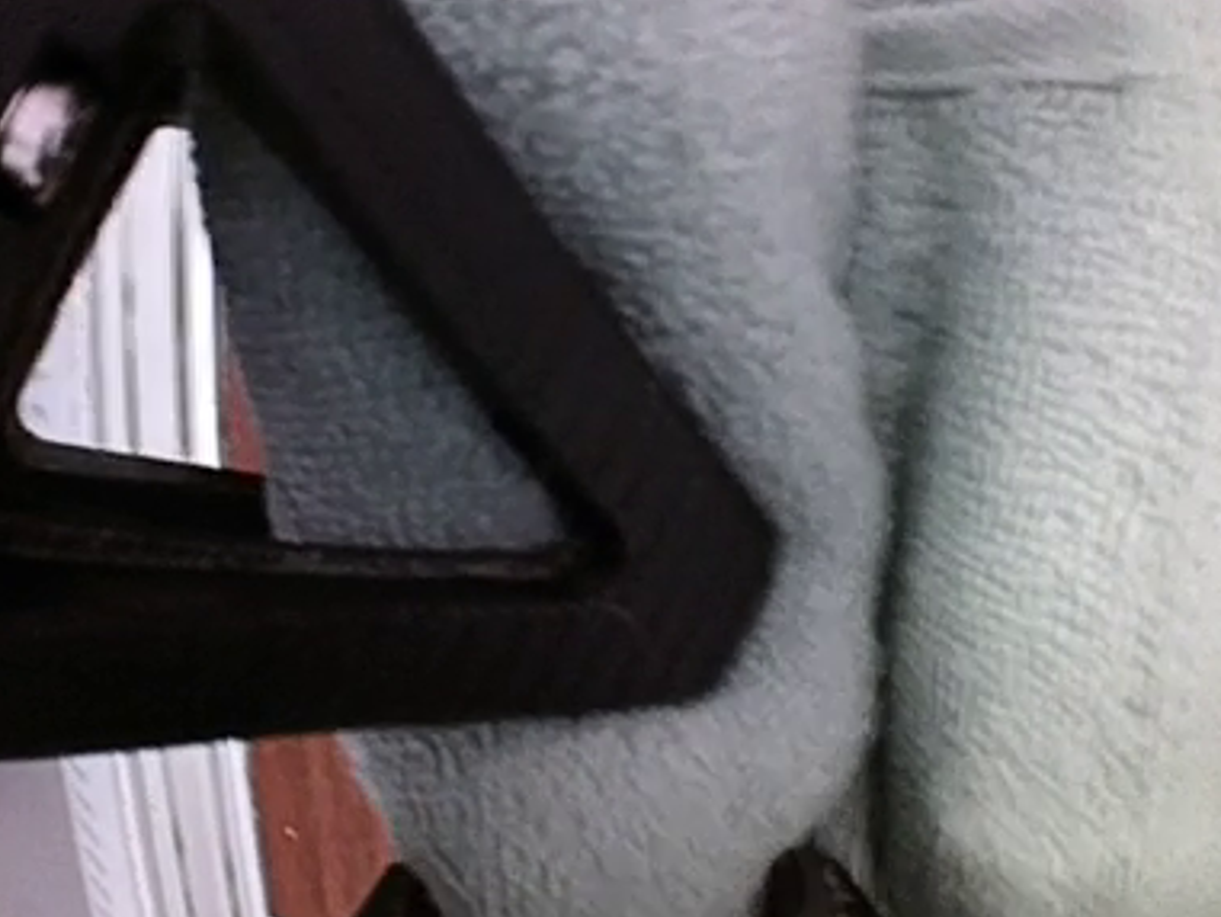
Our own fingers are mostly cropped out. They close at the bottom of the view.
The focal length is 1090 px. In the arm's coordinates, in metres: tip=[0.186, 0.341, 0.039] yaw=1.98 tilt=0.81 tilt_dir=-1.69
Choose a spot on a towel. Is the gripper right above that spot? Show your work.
Towel: pixel (1017, 242)
Going straight down, the gripper lands at: (613, 912)
Gap right in the image ≈ 0.028 m
Gap up in the image ≈ 0.061 m
Image right, in the arm's axes = (cos(yaw), sin(yaw)) = (cos(1.98), sin(1.98)) = (-0.398, 0.917)
Image up, in the arm's axes = (-sin(yaw), cos(yaw)) = (-0.917, -0.398)
Move = gap right × image right + gap up × image up = 0.028 × (-0.398, 0.917) + 0.061 × (-0.917, -0.398) = (-0.067, 0.001) m
Target = tip + move = (0.186, 0.341) + (-0.067, 0.001) = (0.119, 0.342) m
Distance to move = √((-0.067)² + 0.001²) = 0.067 m
Lined up (within 0.02 m)? 0.067 ≥ 0.02, so no
